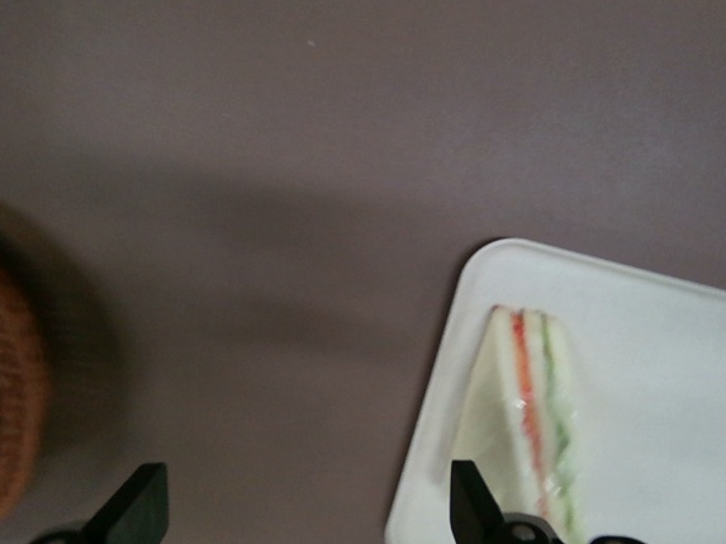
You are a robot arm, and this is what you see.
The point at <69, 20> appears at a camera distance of 33 cm.
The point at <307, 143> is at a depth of 33 cm.
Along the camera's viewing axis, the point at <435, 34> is 31 cm out.
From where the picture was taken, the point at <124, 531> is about 12 cm away.
